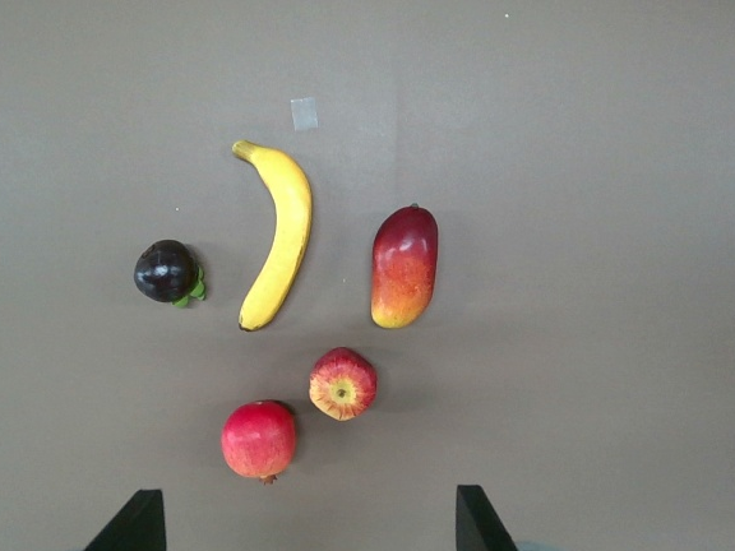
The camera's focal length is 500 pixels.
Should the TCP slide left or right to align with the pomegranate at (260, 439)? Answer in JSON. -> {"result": "left"}
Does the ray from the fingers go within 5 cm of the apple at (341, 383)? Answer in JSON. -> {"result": true}
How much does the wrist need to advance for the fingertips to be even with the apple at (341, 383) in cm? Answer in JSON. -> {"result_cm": 31.7}
